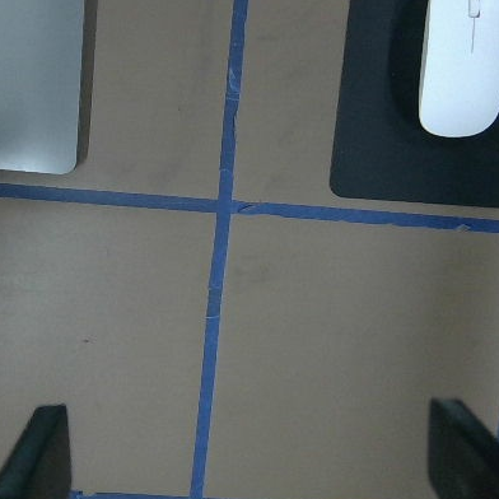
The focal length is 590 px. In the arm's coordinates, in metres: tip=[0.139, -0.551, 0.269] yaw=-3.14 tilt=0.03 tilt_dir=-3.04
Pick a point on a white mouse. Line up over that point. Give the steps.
White mouse: pixel (469, 21)
Where the gripper would land: (207, 241)
Gap right in the picture ≈ 0.173 m
Gap up in the picture ≈ 0.147 m
Picture right, in the arm's axes = (cos(yaw), sin(yaw)) = (cos(-3.14), sin(-3.14)) = (-1.000, -0.002)
Picture up, in the arm's axes = (-sin(yaw), cos(yaw)) = (0.002, -1.000)
Move = gap right × picture right + gap up × picture up = 0.173 × (-1.000, -0.002) + 0.147 × (0.002, -1.000) = (-0.173, -0.147) m
Goal = tip + move = (0.139, -0.551) + (-0.173, -0.147) = (-0.034, -0.698) m
Distance to move = √((-0.173)² + (-0.147)²) = 0.227 m
Lined up before the move (within 0.02 m)? 0.227 ≥ 0.02, so no
